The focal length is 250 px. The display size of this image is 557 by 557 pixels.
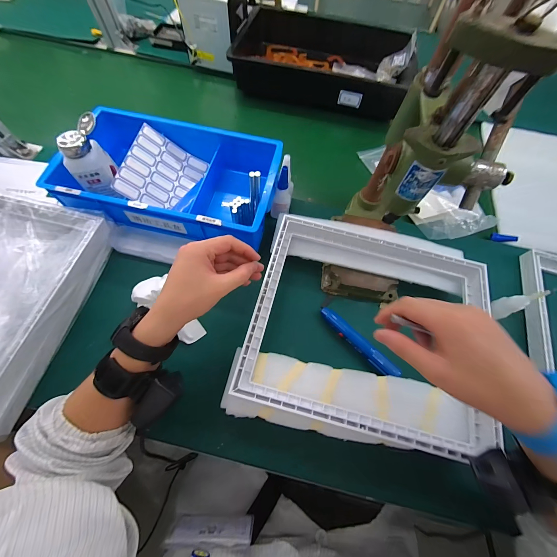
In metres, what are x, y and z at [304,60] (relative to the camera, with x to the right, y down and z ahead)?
(0.068, -0.577, 0.668)

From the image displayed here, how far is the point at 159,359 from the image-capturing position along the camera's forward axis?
0.292 m

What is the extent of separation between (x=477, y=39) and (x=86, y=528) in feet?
1.582

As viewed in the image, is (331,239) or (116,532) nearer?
(116,532)

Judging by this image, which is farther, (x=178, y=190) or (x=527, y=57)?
(x=178, y=190)

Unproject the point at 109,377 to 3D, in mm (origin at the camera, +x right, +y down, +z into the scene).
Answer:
(-181, 106, 271)

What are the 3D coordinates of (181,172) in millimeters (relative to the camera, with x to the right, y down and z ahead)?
(-186, -203, 484)

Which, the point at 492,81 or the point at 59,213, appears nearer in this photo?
the point at 492,81

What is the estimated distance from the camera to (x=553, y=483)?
0.688 feet

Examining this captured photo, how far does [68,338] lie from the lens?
38.7 centimetres

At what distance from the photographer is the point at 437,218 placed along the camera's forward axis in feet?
1.507

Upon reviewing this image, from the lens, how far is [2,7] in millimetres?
802

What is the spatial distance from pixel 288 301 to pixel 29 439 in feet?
1.126

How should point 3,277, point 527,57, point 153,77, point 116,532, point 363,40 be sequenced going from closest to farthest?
point 527,57, point 116,532, point 3,277, point 153,77, point 363,40

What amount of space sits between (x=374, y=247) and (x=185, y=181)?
0.368m

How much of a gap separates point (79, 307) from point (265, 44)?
0.832 m

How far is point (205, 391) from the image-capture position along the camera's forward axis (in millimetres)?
368

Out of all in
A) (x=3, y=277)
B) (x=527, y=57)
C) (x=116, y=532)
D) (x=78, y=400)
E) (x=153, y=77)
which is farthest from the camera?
(x=153, y=77)

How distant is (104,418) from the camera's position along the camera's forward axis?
0.281 metres

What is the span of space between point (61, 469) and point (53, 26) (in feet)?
4.464

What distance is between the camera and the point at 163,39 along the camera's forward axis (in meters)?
0.669

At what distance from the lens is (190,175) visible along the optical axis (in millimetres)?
495

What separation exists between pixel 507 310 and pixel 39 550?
572 millimetres
